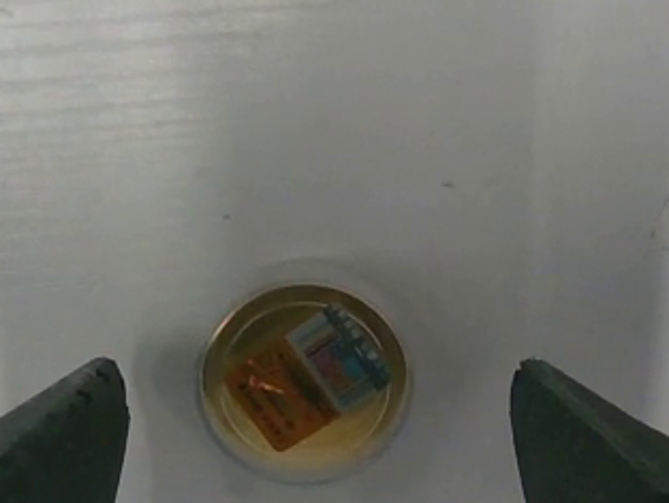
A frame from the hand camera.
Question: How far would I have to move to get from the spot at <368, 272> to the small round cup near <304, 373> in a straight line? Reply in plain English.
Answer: About 2 centimeters, straight-line.

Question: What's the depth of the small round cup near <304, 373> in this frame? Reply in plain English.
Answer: It's roughly 14 centimeters from the lens.

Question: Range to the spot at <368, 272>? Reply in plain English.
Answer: It's 15 centimeters away.

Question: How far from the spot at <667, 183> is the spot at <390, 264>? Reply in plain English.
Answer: Approximately 5 centimeters.

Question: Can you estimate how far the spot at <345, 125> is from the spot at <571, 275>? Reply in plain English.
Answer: Roughly 5 centimeters in a straight line.

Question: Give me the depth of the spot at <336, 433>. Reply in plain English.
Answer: It's 15 centimeters away.

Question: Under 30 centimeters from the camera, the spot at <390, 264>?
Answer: yep

